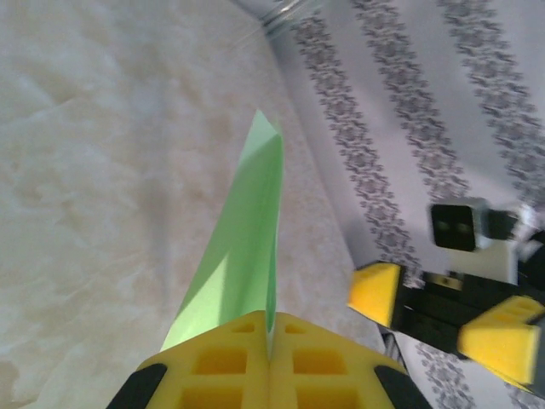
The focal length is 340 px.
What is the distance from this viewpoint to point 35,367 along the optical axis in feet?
0.565

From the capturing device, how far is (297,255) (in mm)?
471

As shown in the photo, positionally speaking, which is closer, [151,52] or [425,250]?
[151,52]

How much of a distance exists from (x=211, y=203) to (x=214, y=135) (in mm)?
93

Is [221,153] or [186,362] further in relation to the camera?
[221,153]

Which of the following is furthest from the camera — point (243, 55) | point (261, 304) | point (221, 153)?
point (243, 55)

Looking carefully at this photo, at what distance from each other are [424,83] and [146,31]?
0.516 metres

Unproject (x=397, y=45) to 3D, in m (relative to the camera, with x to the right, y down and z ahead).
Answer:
(0.254, -0.315, 0.648)

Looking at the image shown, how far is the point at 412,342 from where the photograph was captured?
70.2 cm

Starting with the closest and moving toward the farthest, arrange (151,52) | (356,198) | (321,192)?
(151,52), (321,192), (356,198)

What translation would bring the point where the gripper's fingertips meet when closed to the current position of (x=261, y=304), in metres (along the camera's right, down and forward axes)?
(-0.003, -0.001, 0.022)

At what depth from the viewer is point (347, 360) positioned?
67 mm

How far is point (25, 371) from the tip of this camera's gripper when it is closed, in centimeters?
15.3

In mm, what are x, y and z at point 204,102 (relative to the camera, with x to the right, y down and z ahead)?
(-74, -125, 400)

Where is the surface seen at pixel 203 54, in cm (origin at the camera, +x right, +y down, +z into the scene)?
(-8.3, -20.1, 43.7)

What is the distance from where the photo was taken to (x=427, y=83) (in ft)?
2.073

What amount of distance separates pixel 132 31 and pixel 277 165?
29.4 centimetres

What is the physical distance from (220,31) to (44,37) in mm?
314

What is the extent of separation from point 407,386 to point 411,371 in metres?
0.780

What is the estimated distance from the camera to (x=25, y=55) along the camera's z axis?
0.740 feet

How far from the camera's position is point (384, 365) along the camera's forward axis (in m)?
0.064

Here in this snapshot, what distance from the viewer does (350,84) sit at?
697mm

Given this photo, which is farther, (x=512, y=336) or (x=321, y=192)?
(x=321, y=192)

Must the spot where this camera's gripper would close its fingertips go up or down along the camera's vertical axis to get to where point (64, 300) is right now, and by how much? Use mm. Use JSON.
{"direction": "down", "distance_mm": 20}

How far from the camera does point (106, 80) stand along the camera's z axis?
280 mm

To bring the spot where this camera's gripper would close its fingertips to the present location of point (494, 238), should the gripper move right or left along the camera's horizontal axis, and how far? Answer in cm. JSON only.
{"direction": "right", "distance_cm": 17.9}
